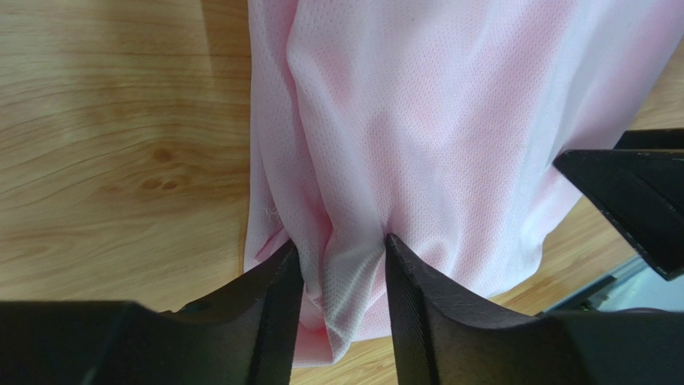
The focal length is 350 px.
**Tell me the sideways offset of the pink cloth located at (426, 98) relative to the end effector. (in metres) Round it.**
right: 0.03

**How far forward until the jaws are level with the pink cloth, in metres? Round it.**
0.04

